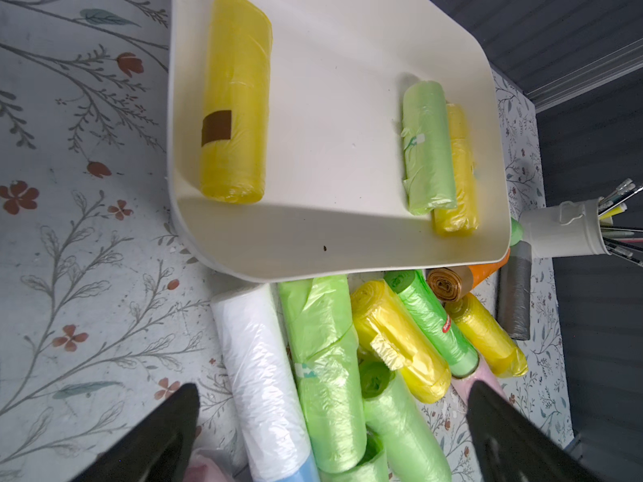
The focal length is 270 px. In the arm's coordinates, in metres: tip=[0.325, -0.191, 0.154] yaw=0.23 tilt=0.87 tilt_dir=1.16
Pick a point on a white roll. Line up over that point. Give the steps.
White roll: pixel (265, 396)
Where the gripper would land: (244, 351)
Gap right in the picture ≈ 0.015 m
Gap up in the picture ≈ -0.027 m
Picture right, in the arm's axes = (cos(yaw), sin(yaw)) = (cos(0.23), sin(0.23)) = (0.974, 0.228)
Picture up, in the arm's axes = (-sin(yaw), cos(yaw)) = (-0.228, 0.974)
Move = gap right × picture right + gap up × picture up = 0.015 × (0.974, 0.228) + (-0.027) × (-0.228, 0.974) = (0.021, -0.023) m
New position = tip + move = (0.325, -0.191) + (0.021, -0.023) = (0.346, -0.214) m
Distance to move = √(0.021² + (-0.023)²) = 0.031 m
Lined up already (within 0.02 m)? 0.031 ≥ 0.02, so no
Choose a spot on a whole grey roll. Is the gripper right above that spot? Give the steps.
Whole grey roll: pixel (513, 315)
Where the gripper would land: (244, 351)
Gap right in the picture ≈ 0.410 m
Gap up in the picture ≈ 0.006 m
Picture right, in the arm's axes = (cos(yaw), sin(yaw)) = (cos(0.23), sin(0.23)) = (0.974, 0.228)
Picture up, in the arm's axes = (-sin(yaw), cos(yaw)) = (-0.228, 0.974)
Move = gap right × picture right + gap up × picture up = 0.410 × (0.974, 0.228) + 0.006 × (-0.228, 0.974) = (0.398, 0.099) m
New position = tip + move = (0.325, -0.191) + (0.398, 0.099) = (0.723, -0.092) m
Distance to move = √(0.398² + 0.099²) = 0.410 m
Lined up (within 0.02 m)? 0.410 ≥ 0.02, so no
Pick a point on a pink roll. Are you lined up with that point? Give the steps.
Pink roll: pixel (461, 384)
Where the gripper would land: (244, 351)
Gap right in the picture ≈ 0.264 m
Gap up in the picture ≈ -0.063 m
Picture right, in the arm's axes = (cos(yaw), sin(yaw)) = (cos(0.23), sin(0.23)) = (0.974, 0.228)
Picture up, in the arm's axes = (-sin(yaw), cos(yaw)) = (-0.228, 0.974)
Move = gap right × picture right + gap up × picture up = 0.264 × (0.974, 0.228) + (-0.063) × (-0.228, 0.974) = (0.272, -0.001) m
New position = tip + move = (0.325, -0.191) + (0.272, -0.001) = (0.597, -0.192) m
Distance to move = √(0.272² + (-0.001)²) = 0.272 m
Lined up (within 0.02 m)? 0.272 ≥ 0.02, so no
